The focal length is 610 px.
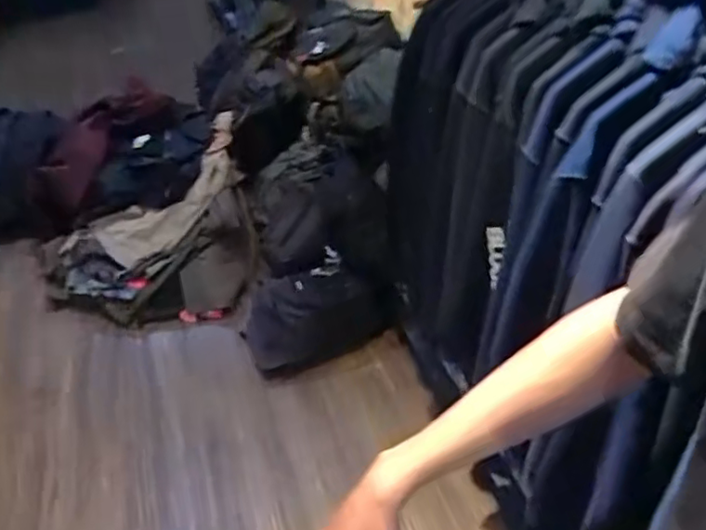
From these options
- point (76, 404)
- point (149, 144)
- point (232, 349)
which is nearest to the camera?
point (76, 404)

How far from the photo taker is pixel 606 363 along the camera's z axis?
0.48m

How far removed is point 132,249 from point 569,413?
6.213 feet

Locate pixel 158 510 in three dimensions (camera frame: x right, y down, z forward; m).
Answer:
(-0.572, 0.722, 1.798)

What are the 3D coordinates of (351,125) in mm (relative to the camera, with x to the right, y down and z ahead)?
(-5, -490, 2144)

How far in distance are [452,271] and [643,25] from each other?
0.54m

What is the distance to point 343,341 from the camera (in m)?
1.93

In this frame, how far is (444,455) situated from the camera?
0.50 m

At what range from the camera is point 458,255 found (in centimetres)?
114.9

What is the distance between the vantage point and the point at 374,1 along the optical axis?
2.22m

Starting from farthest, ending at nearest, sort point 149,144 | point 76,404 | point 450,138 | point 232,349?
1. point 149,144
2. point 232,349
3. point 76,404
4. point 450,138

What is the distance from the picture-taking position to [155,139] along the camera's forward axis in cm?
229.9

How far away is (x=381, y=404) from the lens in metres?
1.95

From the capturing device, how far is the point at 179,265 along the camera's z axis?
2116 millimetres

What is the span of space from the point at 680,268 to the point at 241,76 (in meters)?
2.53

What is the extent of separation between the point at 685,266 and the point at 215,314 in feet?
6.25

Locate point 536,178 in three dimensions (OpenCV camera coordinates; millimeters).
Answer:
(261, -122, 873)

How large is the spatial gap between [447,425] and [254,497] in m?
1.53

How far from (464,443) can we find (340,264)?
141.1 centimetres

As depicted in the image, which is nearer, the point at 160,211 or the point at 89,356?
the point at 89,356

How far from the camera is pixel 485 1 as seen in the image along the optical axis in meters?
1.06

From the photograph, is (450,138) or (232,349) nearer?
(450,138)

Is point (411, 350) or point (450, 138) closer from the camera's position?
point (450, 138)
